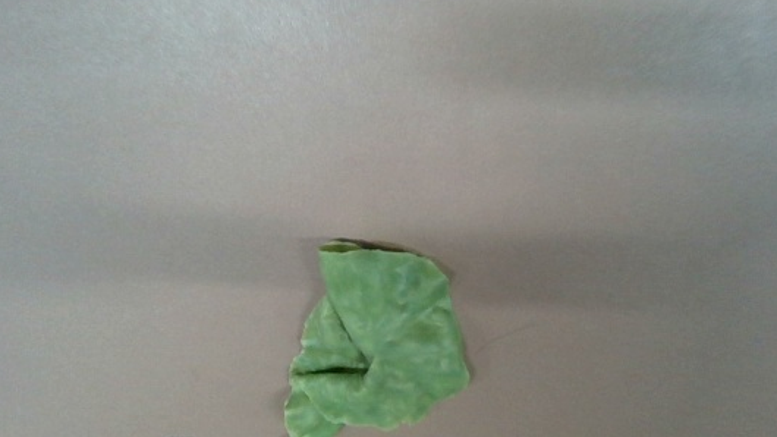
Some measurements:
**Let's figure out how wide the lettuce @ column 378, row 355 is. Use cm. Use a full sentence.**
The true width of the lettuce @ column 378, row 355 is 8.5 centimeters.

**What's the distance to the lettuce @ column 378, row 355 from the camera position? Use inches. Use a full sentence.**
The lettuce @ column 378, row 355 is at a depth of 11.2 inches.

